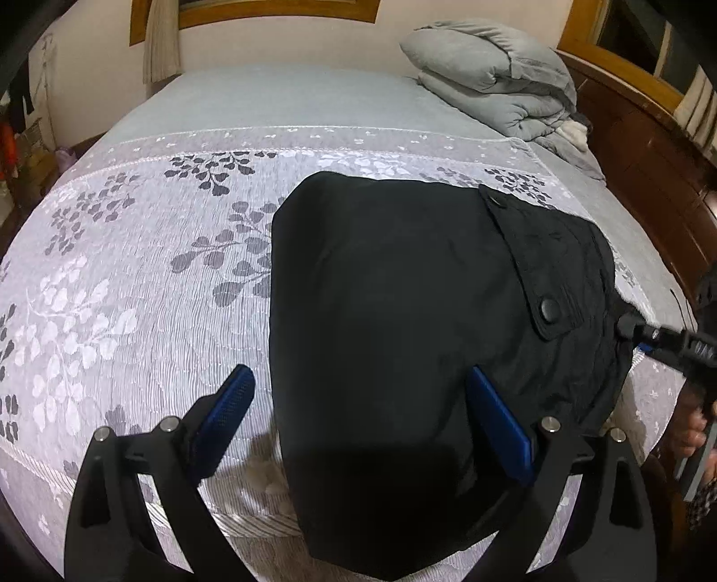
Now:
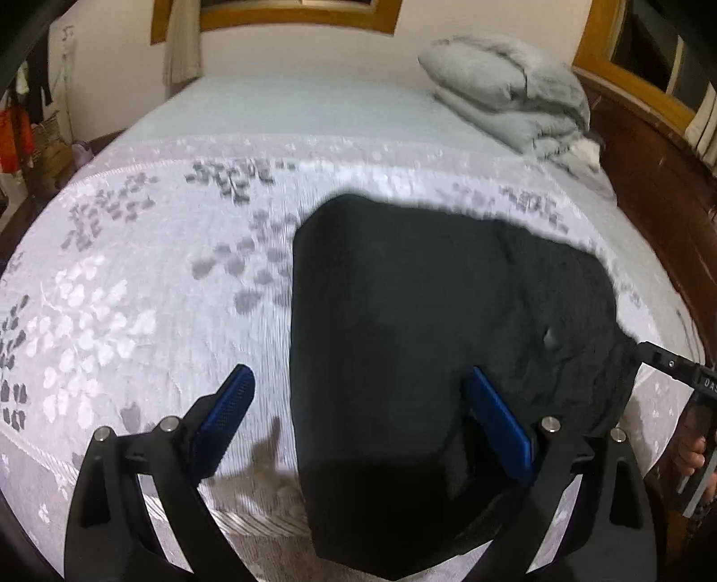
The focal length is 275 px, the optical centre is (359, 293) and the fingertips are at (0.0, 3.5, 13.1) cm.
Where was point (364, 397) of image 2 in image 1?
[347, 386]
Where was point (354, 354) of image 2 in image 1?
[333, 341]
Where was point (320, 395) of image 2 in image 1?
[301, 386]
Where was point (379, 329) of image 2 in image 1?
[364, 311]
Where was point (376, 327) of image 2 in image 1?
[360, 310]
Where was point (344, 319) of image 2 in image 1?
[326, 304]
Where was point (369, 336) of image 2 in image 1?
[352, 320]
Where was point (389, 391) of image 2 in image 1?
[373, 380]
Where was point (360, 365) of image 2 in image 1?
[341, 352]
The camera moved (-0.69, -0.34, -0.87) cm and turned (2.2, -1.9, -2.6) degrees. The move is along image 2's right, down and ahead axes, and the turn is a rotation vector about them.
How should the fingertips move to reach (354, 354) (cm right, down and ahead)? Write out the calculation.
In image 1: (333, 341)
Lens distortion: small
Corrected for the turn = (333, 341) rotated by (-2.2, 1.9, 2.6) degrees = (340, 351)
Parallax in x = 340 - 354 = -14 px
Pixels from centre = 340 - 359 = -19 px
Depth = (focal length · move right - pixels from centre · move ahead) / parallax = (275 · (-0.69) - (-19) · (-0.87)) / (-14) = (-189.75 - 16.53) / (-14) = -206.28 / (-14) = 14.7 cm
Right of the camera = (x - centre x) · depth / focal length = (354 - 359) · 14.7 / 275 = -0.3 cm
Down from the camera = (y - centre y) · depth / focal length = (354 - 293) · 14.7 / 275 = 3.3 cm
From the fingertips = (right, down, depth) - fingertips = (-0.3, 3.3, 14.7) - (0.0, 3.5, 13.1) = (-0.3, -0.2, 1.6) cm
Between the fingers? no
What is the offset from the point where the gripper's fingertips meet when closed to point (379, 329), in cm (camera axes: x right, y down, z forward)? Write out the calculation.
In image 1: (364, 311)
Lens distortion: small
Corrected for the turn = (364, 311) rotated by (-2.2, 1.9, 2.6) degrees = (372, 322)
Parallax in x = 372 - 379 = -7 px, too small to triangulate
Estimated depth ≈ 16.0 cm
Right of the camera = (x - centre x) · depth / focal length = (379 - 359) · 16.0 / 275 = 1.2 cm
Down from the camera = (y - centre y) · depth / focal length = (329 - 293) · 16.0 / 275 = 2.1 cm
From the fingertips = (right, down, depth) - fingertips = (1.2, 2.1, 16.0) - (0.0, 3.5, 13.1) = (1.2, -1.4, 2.9) cm
Between the fingers? no
